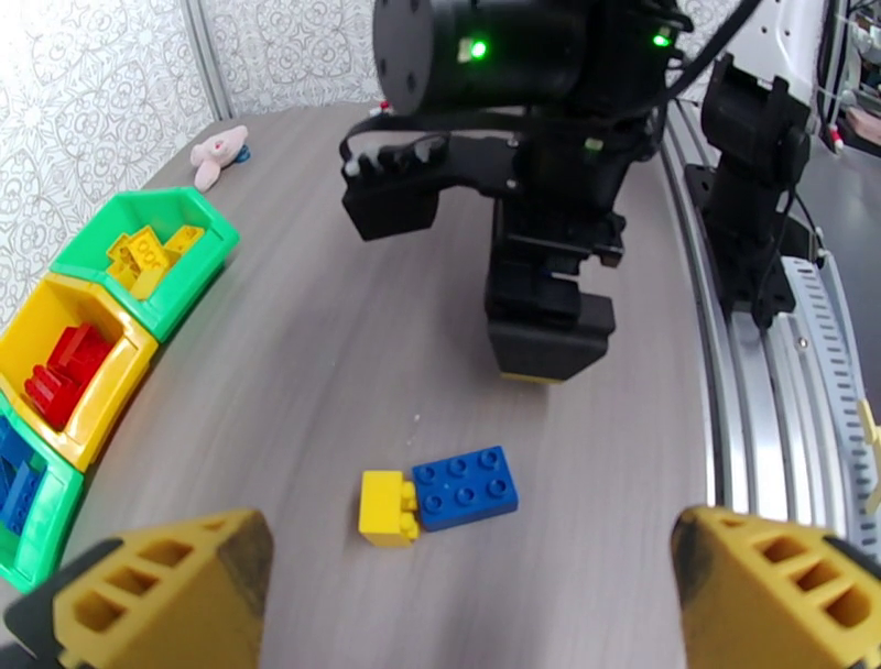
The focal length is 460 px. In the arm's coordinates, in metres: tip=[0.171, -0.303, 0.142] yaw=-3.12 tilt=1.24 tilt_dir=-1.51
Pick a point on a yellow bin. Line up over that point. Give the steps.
Yellow bin: pixel (115, 380)
Where the gripper would land: (491, 609)
Error right in the image ≈ -0.259 m
Error up in the image ≈ 0.114 m
Image right, in the arm's axes = (cos(yaw), sin(yaw)) = (cos(-3.12), sin(-3.12)) = (-1.000, -0.022)
Image up, in the arm's axes = (-sin(yaw), cos(yaw)) = (0.022, -1.000)
Move = error right × image right + error up × image up = -0.259 × (-1.000, -0.022) + 0.114 × (0.022, -1.000) = (0.262, -0.108) m
Target = tip + move = (0.171, -0.303) + (0.262, -0.108) = (0.433, -0.411) m
Distance to move = √(0.262² + (-0.108)²) = 0.283 m
Lined up to begin with (within 0.02 m)? 0.283 ≥ 0.02, so no
